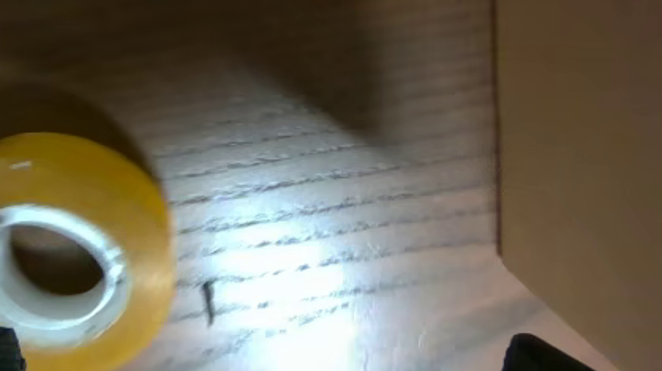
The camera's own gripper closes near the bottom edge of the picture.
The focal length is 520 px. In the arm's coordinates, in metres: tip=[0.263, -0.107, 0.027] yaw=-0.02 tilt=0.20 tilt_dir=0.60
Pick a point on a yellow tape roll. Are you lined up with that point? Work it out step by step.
Yellow tape roll: at (48, 179)
Where the gripper would land: (229, 259)
Gap right in the picture ≈ -0.037 m
Gap up in the picture ≈ 0.030 m
Picture right, in the arm's axes = (cos(yaw), sin(yaw)) = (cos(-0.02), sin(-0.02)) = (1.000, -0.020)
Picture up, in the arm's axes = (-sin(yaw), cos(yaw)) = (0.020, 1.000)
Move = gap right × picture right + gap up × picture up = -0.037 × (1.000, -0.020) + 0.030 × (0.020, 1.000) = (-0.036, 0.031) m
New position = tip + move = (0.263, -0.107) + (-0.036, 0.031) = (0.227, -0.076) m
Length of the move = √((-0.036)² + 0.031²) = 0.048 m
Lined up (within 0.02 m)? 0.048 ≥ 0.02, so no
